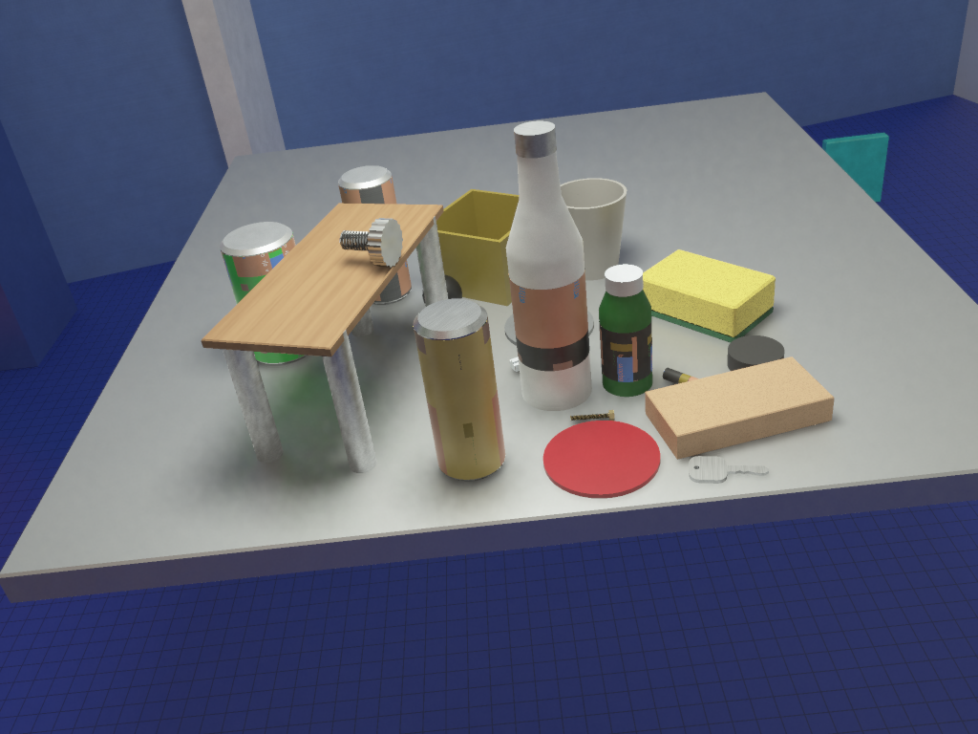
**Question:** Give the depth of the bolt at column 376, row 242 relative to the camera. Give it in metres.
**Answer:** 0.711m

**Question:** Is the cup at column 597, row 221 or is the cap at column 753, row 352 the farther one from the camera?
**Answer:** the cup

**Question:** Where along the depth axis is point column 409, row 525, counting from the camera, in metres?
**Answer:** 0.663m

